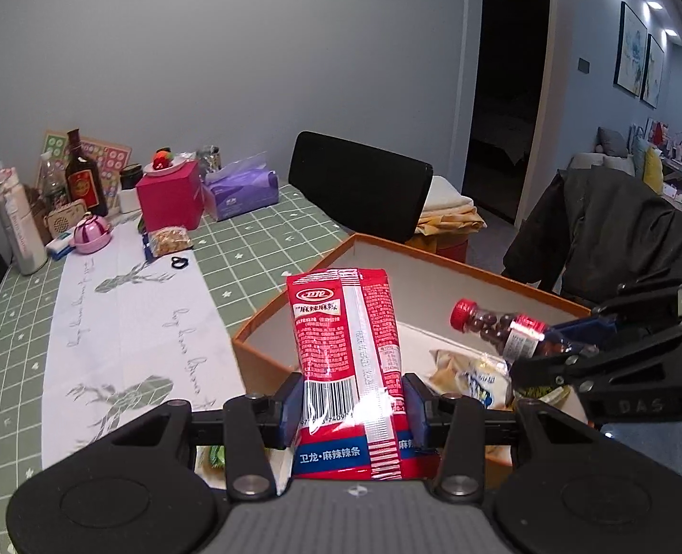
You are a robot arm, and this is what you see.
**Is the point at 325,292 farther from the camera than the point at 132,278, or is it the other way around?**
The point at 132,278

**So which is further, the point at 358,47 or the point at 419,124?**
The point at 419,124

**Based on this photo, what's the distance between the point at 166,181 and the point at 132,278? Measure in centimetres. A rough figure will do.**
Around 20cm

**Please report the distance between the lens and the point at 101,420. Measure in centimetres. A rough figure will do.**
Around 32cm

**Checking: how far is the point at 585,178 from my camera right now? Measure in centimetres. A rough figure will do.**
Around 62cm

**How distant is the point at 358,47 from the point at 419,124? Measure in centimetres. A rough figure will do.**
Around 40cm

